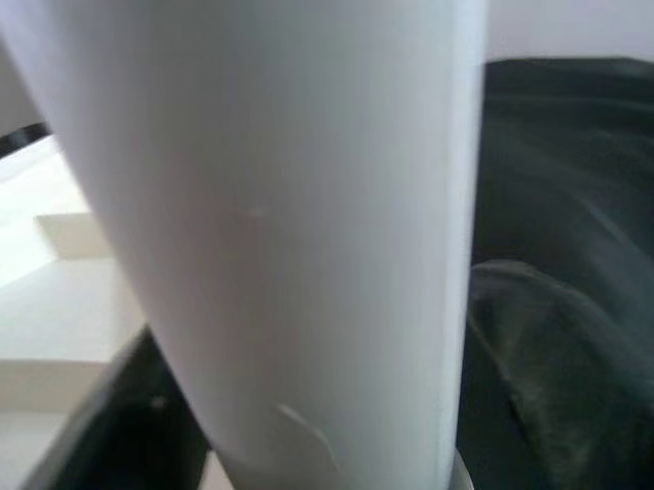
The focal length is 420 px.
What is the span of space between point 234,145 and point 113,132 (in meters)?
0.013

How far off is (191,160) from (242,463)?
1.82 inches

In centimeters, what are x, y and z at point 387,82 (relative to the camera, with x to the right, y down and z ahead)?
(0.6, -1.5, 3.9)

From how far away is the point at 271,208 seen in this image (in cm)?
4.3

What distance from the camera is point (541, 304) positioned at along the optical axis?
0.219 ft

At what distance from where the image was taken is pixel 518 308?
0.070 metres

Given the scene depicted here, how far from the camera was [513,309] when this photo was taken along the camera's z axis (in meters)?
0.071

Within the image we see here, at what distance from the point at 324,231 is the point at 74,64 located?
3.0cm

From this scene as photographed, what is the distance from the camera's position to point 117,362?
0.061 m

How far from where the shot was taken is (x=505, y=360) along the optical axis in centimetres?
7.1

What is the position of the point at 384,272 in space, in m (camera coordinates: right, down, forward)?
(0.007, 0.004, 0.049)

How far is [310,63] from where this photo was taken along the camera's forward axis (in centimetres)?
3.7

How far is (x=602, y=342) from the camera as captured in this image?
0.059 meters

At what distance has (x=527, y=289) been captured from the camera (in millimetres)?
72

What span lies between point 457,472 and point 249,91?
70mm

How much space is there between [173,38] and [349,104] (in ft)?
0.054

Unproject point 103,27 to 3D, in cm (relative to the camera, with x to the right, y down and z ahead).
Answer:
(-2.0, -1.9, 3.7)
